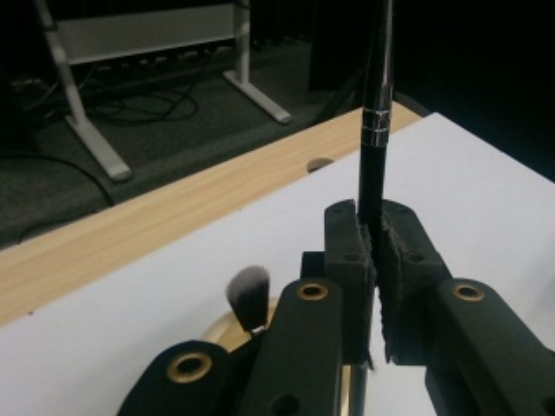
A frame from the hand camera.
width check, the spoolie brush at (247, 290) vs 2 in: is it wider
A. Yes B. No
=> B. No
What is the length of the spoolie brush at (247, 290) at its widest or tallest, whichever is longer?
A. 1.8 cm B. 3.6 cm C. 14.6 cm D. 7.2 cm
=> B. 3.6 cm
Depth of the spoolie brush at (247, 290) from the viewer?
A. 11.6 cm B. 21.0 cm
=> B. 21.0 cm
